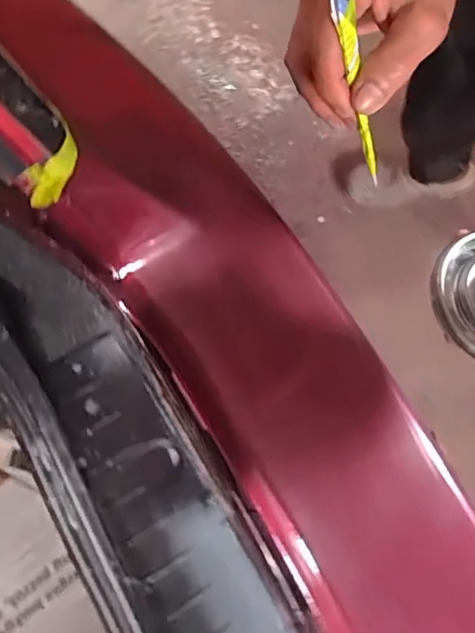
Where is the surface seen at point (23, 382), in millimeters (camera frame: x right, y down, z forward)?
(-123, 31, 373)

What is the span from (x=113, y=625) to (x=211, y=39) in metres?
1.140

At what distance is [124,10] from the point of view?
1.272 meters

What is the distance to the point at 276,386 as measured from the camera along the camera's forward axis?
51.9 cm

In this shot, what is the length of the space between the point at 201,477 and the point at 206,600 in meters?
0.069

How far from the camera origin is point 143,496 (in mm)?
419

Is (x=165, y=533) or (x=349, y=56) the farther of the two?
(x=165, y=533)

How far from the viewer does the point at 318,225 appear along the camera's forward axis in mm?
1162

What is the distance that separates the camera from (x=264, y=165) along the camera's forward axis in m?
1.181

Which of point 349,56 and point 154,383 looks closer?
point 349,56

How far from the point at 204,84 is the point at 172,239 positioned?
2.968ft

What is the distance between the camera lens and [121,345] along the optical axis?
0.429 meters

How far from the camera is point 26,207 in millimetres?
358

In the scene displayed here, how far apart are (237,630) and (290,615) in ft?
0.123

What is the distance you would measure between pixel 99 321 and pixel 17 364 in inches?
2.80

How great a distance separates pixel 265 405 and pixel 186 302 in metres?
0.118

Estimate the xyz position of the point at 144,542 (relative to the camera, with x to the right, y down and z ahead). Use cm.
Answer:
(-5.4, 13.3, 41.6)

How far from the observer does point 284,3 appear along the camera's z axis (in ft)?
3.932

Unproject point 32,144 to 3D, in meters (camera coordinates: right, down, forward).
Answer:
(-0.125, -0.109, 0.345)

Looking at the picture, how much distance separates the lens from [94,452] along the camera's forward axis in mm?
421
